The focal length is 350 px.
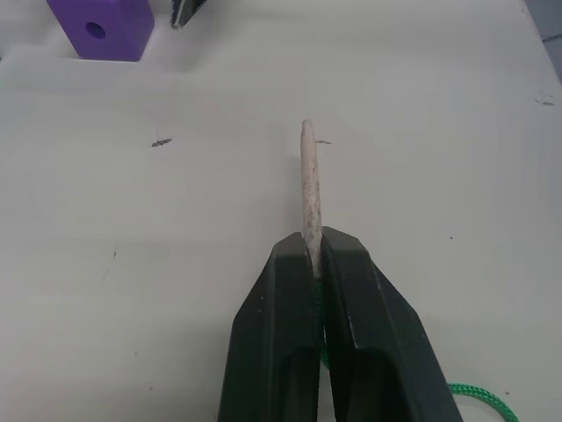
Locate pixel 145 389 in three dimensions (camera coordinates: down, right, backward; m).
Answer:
(0.045, -0.034, -0.085)

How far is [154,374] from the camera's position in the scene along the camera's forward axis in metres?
0.087

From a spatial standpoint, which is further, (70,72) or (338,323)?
(70,72)

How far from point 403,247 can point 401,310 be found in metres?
0.042

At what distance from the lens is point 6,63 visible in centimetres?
15.1

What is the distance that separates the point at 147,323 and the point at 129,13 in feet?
0.393

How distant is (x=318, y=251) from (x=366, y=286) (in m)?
0.023

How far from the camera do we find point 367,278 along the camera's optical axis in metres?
0.070

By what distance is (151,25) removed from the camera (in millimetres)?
156

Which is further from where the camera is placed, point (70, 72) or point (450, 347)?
point (70, 72)

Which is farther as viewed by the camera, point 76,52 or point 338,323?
point 76,52

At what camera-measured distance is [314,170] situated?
10.9 centimetres

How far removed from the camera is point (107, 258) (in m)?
0.103

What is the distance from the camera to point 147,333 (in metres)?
0.092

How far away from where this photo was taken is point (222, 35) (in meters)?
0.157

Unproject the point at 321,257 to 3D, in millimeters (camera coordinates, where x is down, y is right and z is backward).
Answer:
(12, 10, -87)

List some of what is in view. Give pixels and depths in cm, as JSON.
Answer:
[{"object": "purple block", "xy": [101, 26], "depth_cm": 13.5}]

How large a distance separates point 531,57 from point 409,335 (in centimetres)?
15.2
